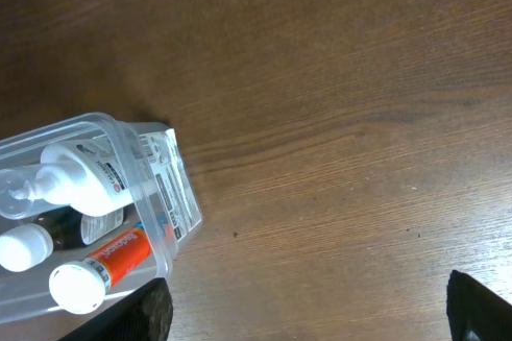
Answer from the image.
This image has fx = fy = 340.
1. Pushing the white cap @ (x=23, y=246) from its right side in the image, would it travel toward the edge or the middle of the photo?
the edge
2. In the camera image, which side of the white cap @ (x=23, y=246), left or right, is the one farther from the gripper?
left
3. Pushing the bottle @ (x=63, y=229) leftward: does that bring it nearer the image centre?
no
